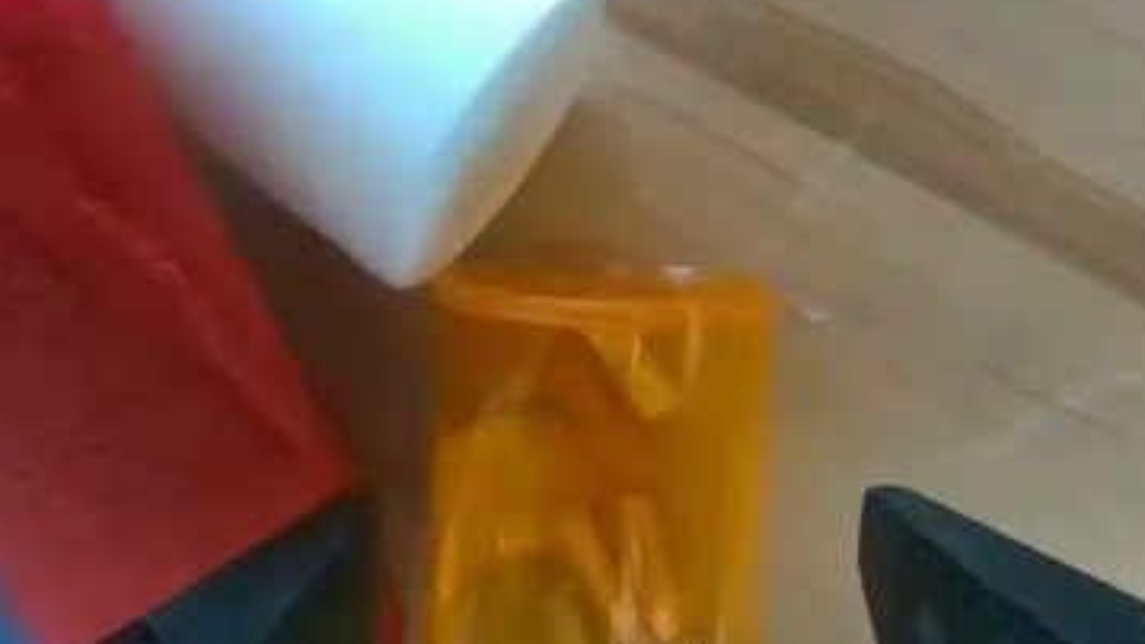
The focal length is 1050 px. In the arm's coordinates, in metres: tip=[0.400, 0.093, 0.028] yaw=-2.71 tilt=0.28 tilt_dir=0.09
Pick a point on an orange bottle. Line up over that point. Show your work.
Orange bottle: pixel (594, 565)
Spot straight below the gripper: (661, 536)
Offset right in the picture ≈ -0.007 m
Offset up in the picture ≈ -0.002 m
Picture right, in the arm's axes = (cos(yaw), sin(yaw)) = (cos(-2.71), sin(-2.71)) = (-0.908, -0.418)
Picture up, in the arm's axes = (-sin(yaw), cos(yaw)) = (0.418, -0.908)
Move = offset right · picture right + offset up · picture up = -0.007 · (-0.908, -0.418) + (-0.002) · (0.418, -0.908) = (0.006, 0.005) m
Target = tip + move = (0.400, 0.093) + (0.006, 0.005) = (0.406, 0.098) m
Distance to move = √(0.006² + 0.005²) = 0.008 m
Lined up already (within 0.02 m)? 0.008 < 0.02, so yes
